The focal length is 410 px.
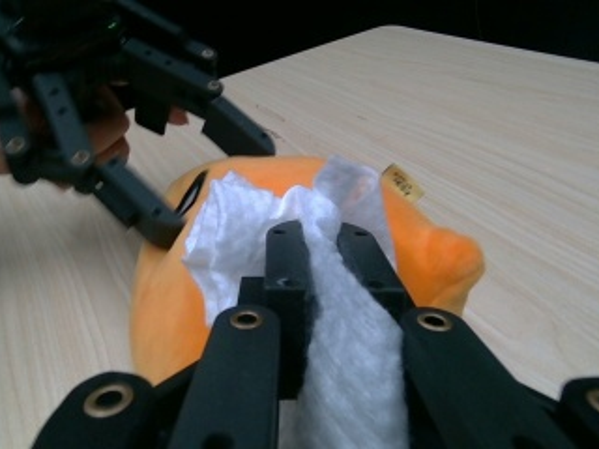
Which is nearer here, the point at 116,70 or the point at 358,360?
the point at 358,360

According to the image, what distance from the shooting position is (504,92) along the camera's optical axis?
1.376ft

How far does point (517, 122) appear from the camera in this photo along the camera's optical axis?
0.367 m

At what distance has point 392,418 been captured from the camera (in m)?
0.062

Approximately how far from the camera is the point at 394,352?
0.223 ft

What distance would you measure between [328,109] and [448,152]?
141 mm

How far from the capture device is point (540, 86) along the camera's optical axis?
0.421m

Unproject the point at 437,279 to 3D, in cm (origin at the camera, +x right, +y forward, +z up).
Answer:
(3.8, 11.5, -1.5)

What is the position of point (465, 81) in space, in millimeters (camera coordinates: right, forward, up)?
(178, 449, 154)

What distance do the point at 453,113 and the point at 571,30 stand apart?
4.580ft

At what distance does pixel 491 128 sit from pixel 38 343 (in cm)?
37.8

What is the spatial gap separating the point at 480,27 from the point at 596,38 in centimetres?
36.9

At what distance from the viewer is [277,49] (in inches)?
34.19

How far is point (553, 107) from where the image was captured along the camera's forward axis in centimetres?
38.3

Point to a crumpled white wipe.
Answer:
(253, 225)

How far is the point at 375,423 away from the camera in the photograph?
62 millimetres

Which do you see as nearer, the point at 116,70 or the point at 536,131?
the point at 116,70

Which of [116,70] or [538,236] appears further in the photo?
[538,236]
